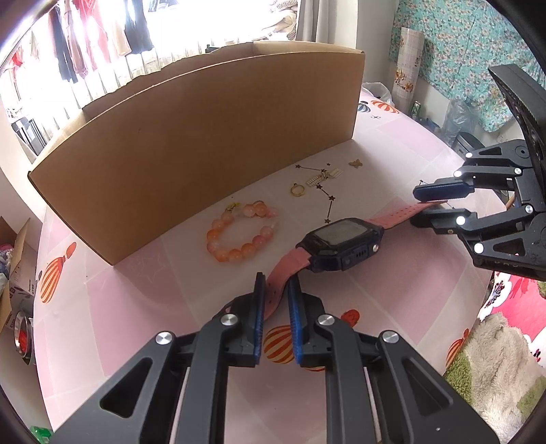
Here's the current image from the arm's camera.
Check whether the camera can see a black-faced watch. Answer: Yes.
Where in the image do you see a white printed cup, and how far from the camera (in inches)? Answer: Not in view.
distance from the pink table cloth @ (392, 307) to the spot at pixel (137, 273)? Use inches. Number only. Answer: 7.7
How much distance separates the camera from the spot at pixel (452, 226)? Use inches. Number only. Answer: 4.4
